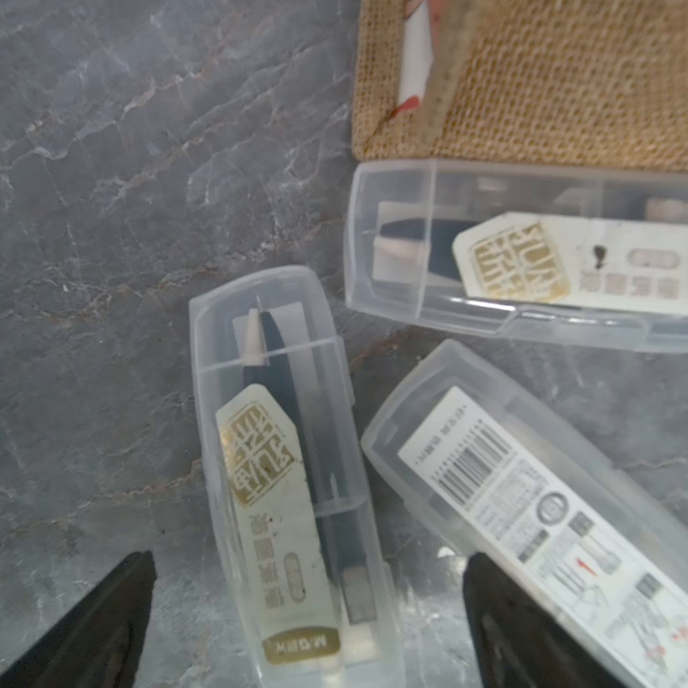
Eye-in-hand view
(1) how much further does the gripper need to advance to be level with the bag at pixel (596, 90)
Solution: About 54 mm along the axis.
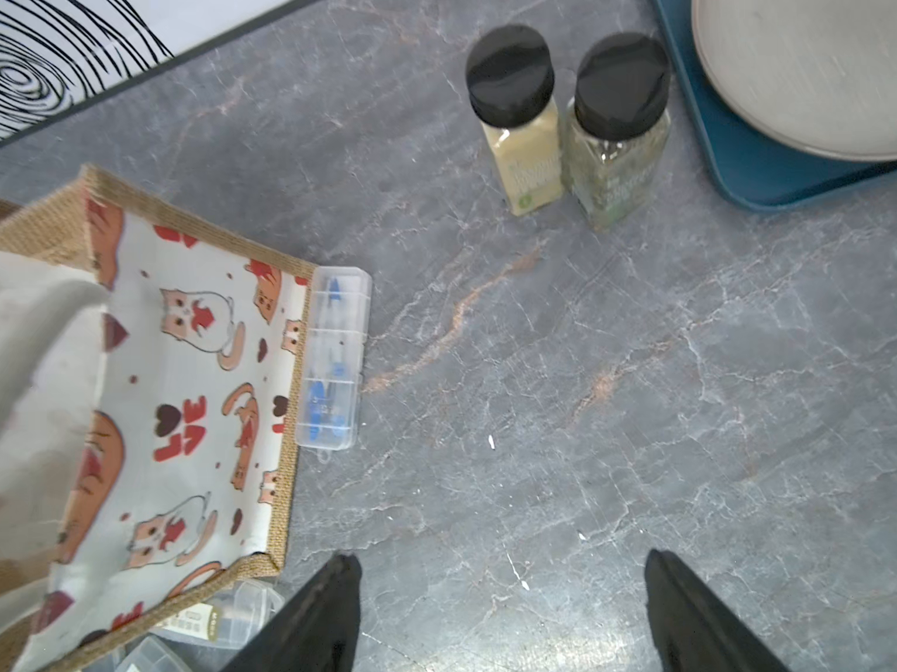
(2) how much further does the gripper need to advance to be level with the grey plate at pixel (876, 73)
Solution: About 227 mm along the axis.
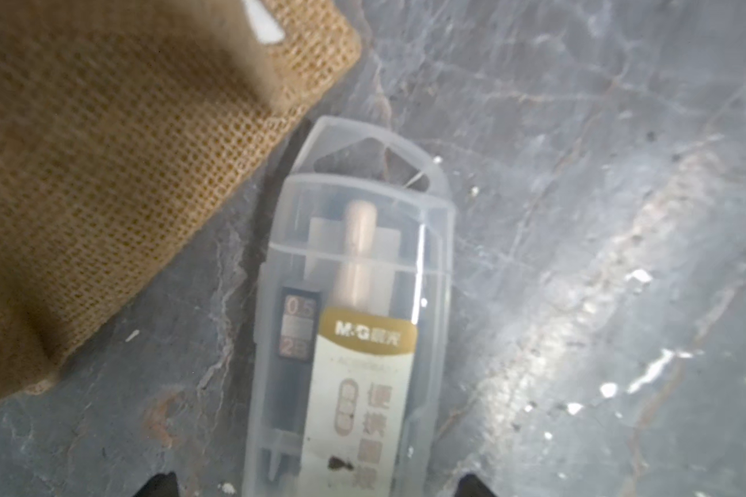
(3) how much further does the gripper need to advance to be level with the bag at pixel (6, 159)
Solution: About 12 mm along the axis.
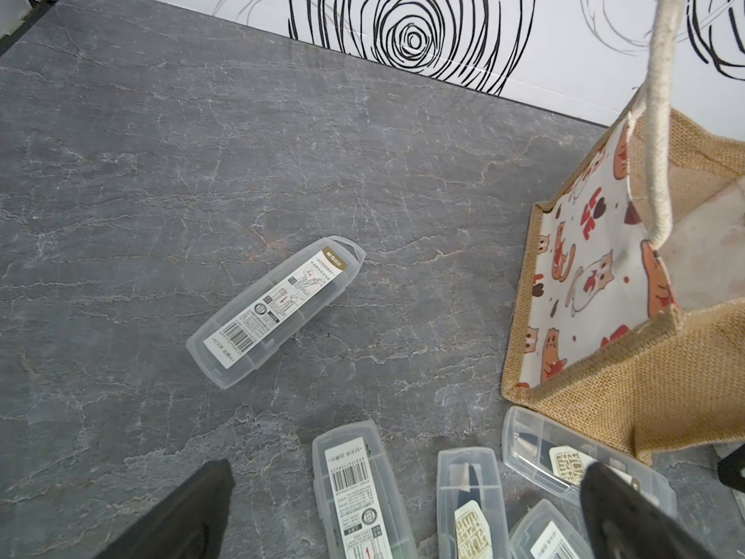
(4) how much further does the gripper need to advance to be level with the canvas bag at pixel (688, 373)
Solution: About 121 mm along the axis.
